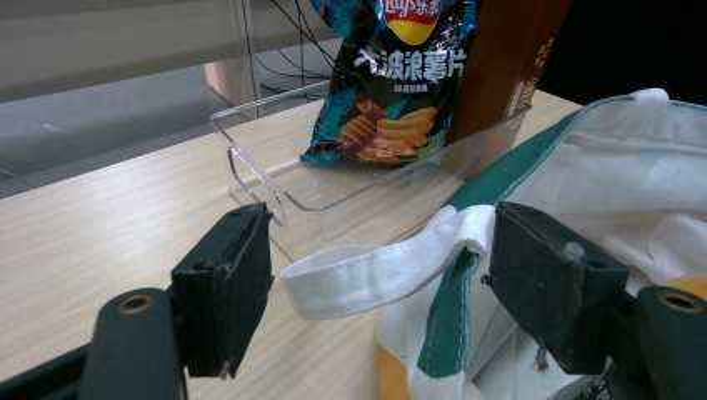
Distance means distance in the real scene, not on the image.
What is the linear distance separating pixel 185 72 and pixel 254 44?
2.893 ft

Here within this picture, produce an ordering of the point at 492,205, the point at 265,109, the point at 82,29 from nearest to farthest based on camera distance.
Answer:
the point at 492,205
the point at 265,109
the point at 82,29

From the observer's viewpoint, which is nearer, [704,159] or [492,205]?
[492,205]

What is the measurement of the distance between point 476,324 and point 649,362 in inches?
7.20

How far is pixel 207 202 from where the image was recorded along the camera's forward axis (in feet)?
1.099

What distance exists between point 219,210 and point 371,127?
15.7cm

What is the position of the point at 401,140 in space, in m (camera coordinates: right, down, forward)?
(0.044, -0.055, 0.336)

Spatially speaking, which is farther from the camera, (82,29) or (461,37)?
(82,29)

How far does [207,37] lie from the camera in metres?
1.409

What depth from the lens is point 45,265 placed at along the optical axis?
27.1 centimetres

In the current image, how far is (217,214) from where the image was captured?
1.063ft

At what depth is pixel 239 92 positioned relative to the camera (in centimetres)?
173.3

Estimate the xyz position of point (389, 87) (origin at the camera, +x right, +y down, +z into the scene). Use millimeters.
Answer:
(30, -95, 303)

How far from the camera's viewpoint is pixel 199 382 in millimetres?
213

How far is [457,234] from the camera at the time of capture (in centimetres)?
12.0

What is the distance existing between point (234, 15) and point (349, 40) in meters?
1.368

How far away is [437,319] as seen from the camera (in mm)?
134

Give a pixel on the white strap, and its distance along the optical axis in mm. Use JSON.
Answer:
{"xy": [376, 270], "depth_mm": 154}
